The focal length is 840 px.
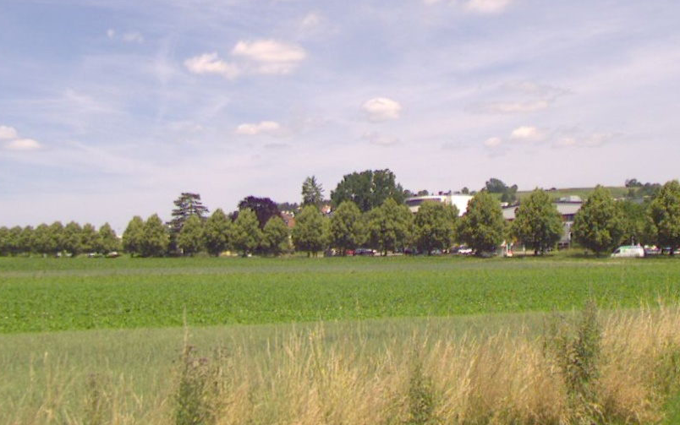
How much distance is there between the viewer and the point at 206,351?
47.2 feet

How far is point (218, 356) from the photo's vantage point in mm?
12993

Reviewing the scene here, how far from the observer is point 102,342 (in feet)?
50.2

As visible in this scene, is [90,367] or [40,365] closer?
[90,367]

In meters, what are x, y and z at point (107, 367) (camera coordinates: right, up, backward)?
(-3.21, -2.07, -11.49)

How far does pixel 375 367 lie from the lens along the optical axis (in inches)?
451

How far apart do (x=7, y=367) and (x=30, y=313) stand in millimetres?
14946

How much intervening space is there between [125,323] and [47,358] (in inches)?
406

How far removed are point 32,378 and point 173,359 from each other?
11.4 ft

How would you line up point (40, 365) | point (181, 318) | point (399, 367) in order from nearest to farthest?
point (399, 367)
point (40, 365)
point (181, 318)

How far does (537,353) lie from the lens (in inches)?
314

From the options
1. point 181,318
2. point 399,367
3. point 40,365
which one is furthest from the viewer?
point 181,318

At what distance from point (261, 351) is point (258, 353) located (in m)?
1.36

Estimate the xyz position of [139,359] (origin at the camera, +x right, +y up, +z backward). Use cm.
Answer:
(-319, -226, -1326)

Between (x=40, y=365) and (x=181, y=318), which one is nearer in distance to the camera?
(x=40, y=365)

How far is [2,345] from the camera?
1598 centimetres

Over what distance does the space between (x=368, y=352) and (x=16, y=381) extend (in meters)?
5.01

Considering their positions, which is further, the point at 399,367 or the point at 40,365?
the point at 40,365

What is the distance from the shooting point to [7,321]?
23.1 m

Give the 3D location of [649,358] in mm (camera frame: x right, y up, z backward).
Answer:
(2665, -1221, -7261)

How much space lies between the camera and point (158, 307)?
3019 centimetres

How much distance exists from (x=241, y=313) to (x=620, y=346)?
18630 mm

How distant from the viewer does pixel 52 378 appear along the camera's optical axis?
10.8 m
